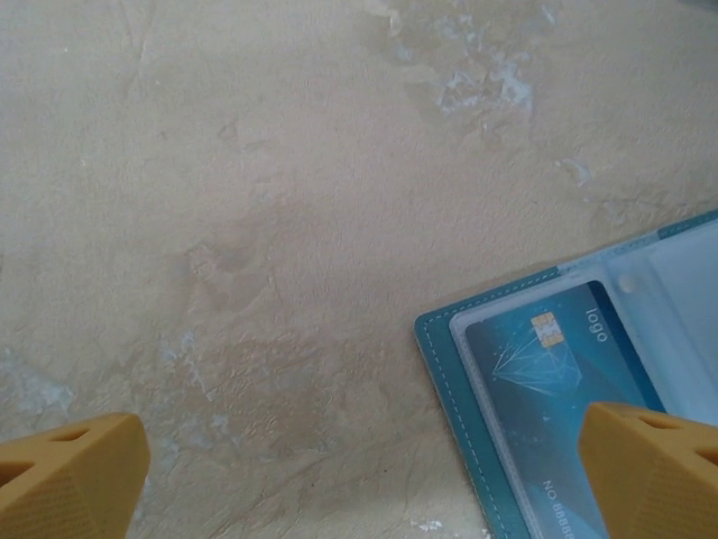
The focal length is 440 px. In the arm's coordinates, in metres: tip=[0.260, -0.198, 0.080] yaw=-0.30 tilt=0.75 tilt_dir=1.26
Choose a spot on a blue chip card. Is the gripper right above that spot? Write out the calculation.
Blue chip card: at (554, 354)
Where the gripper would land: (356, 416)
Offset right in the picture ~ 0.068 m
Offset up in the picture ~ 0.021 m
Picture right, in the arm's axes = (cos(yaw), sin(yaw)) = (cos(-0.30), sin(-0.30)) = (0.955, -0.296)
Picture up, in the arm's axes = (-sin(yaw), cos(yaw)) = (0.296, 0.955)
Move = offset right * picture right + offset up * picture up = 0.068 * (0.955, -0.296) + 0.021 * (0.296, 0.955) = (0.071, 0.000) m
Goal = tip + move = (0.260, -0.198) + (0.071, 0.000) = (0.331, -0.198) m
Length of the move = sqrt(0.071**2 + 0.000**2) = 0.071 m
Lined up (within 0.02 m)? 0.071 >= 0.02, so no
